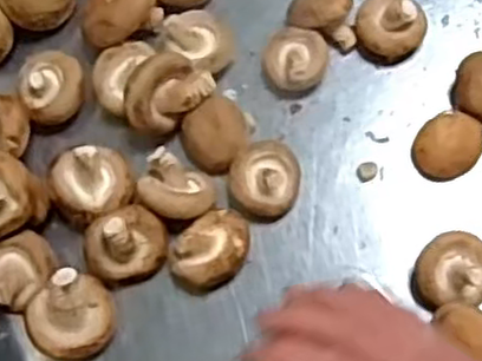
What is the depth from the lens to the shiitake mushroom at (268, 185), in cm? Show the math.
Opposite edges: (264, 140), (264, 221)
Real size across the line of sight ≈ 4.9 cm
Size in the image = 221 − 140 = 81 px
Focal length ≈ 830 px
Depth = focal length × real size / size in the image = 830 × 4.9 / 81 = 50.2 cm
